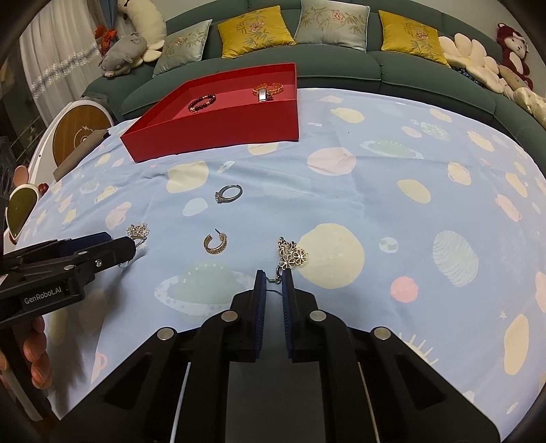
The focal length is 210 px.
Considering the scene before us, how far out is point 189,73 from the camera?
80.9cm

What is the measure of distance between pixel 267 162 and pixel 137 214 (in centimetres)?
14.5

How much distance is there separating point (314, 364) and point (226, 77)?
0.470 metres

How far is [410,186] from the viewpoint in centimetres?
15.8

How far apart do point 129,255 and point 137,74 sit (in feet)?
4.989

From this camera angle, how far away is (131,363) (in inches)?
1.85

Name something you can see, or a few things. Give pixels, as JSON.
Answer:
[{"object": "gold hoop earring", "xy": [215, 243]}, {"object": "round wooden disc", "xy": [78, 133]}, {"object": "silver ring", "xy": [229, 193]}]

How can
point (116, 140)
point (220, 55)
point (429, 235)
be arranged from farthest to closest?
1. point (220, 55)
2. point (116, 140)
3. point (429, 235)

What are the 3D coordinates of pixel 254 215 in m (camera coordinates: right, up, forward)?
(-0.015, 0.004, 0.162)

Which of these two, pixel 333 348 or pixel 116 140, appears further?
pixel 116 140

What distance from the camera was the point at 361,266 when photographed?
0.403 ft

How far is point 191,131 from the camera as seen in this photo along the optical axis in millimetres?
214

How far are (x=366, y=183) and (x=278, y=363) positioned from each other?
15.3 centimetres

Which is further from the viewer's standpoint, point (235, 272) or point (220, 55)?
point (220, 55)

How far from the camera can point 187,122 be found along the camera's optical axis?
203 millimetres

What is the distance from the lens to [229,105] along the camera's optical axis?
0.326 m

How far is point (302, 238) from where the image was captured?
0.143 m

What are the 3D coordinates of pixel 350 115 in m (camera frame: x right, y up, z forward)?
(0.106, 0.145, 0.248)
